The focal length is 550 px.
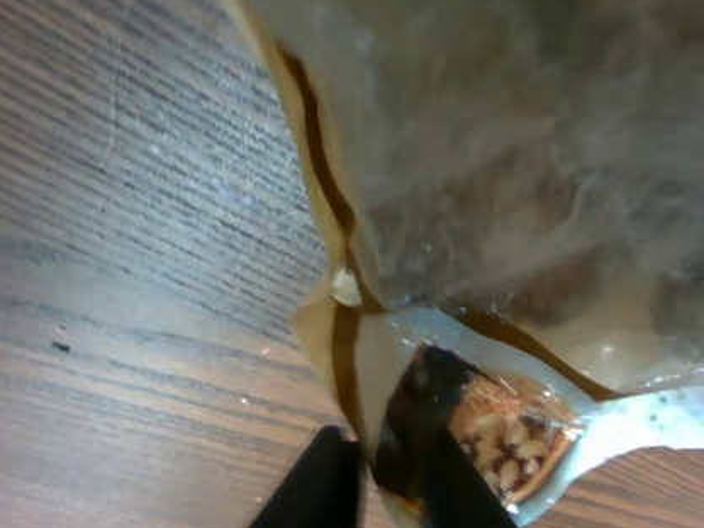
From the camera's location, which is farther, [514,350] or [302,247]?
[302,247]

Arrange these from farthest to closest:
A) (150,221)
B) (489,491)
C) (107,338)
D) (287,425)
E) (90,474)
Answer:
(90,474) > (287,425) > (107,338) > (150,221) > (489,491)

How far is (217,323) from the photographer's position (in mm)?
131

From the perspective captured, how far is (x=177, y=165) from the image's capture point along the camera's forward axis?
0.101m

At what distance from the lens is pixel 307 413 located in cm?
15.5

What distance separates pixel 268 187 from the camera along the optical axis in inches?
4.06

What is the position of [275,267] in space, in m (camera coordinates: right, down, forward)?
(-0.016, 0.001, 0.117)

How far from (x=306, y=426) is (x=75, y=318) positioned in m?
0.068

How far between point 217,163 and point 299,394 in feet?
0.236

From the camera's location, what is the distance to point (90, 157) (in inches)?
3.99

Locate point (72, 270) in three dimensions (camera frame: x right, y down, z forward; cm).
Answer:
(-6.0, 0.1, 12.2)

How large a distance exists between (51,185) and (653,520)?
0.211 meters

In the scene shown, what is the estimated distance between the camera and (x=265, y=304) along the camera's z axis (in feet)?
0.410

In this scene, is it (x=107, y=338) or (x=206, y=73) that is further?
(x=107, y=338)

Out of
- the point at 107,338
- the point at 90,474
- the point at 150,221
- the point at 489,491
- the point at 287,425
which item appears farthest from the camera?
the point at 90,474

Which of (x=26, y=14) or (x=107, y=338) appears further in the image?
(x=107, y=338)

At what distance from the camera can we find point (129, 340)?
13.7 cm

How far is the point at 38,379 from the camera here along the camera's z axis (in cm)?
15.1

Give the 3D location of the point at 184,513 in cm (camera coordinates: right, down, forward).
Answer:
(-6.1, 9.1, 20.4)

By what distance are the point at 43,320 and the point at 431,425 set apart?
98 millimetres

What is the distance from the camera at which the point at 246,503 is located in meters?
0.196

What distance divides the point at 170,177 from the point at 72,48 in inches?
1.02
